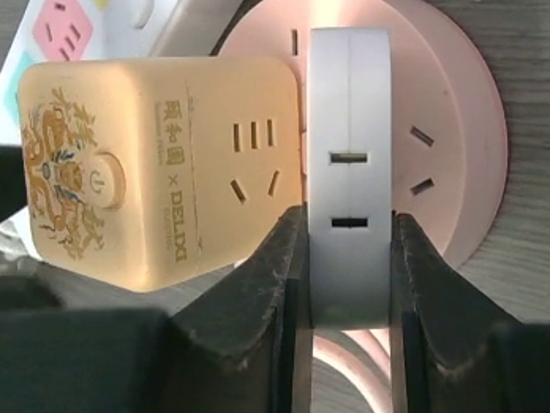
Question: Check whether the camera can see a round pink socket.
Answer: Yes

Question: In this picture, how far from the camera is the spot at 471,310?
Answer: 8.3 centimeters

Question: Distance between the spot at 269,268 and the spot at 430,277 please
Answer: 2.6 centimeters

